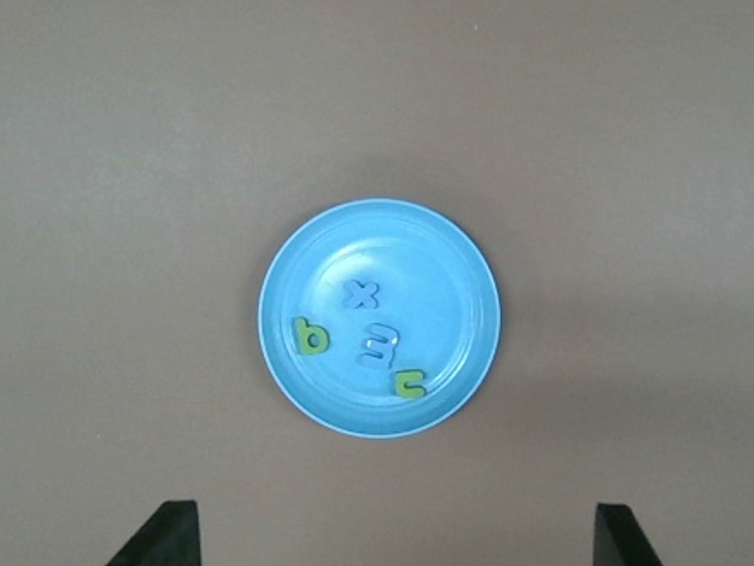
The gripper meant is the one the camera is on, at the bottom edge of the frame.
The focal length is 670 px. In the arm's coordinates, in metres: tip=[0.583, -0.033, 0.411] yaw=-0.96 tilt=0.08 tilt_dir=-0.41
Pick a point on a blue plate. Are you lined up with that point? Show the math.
Blue plate: pixel (377, 316)
Where the gripper would land: (393, 341)
Offset right in the image ≈ -0.013 m
Offset up in the image ≈ 0.021 m
Image right, in the arm's axes = (cos(yaw), sin(yaw)) = (cos(-0.96), sin(-0.96)) = (0.574, -0.819)
Image up, in the arm's axes = (-sin(yaw), cos(yaw)) = (0.819, 0.574)
Move = offset right * image right + offset up * image up = -0.013 * (0.574, -0.819) + 0.021 * (0.819, 0.574) = (0.010, 0.023) m
Goal = tip + move = (0.583, -0.033) + (0.010, 0.023) = (0.593, -0.010) m
Distance to move = sqrt(0.010^2 + 0.023^2) = 0.025 m
Lined up (within 0.02 m)? 0.025 >= 0.02, so no
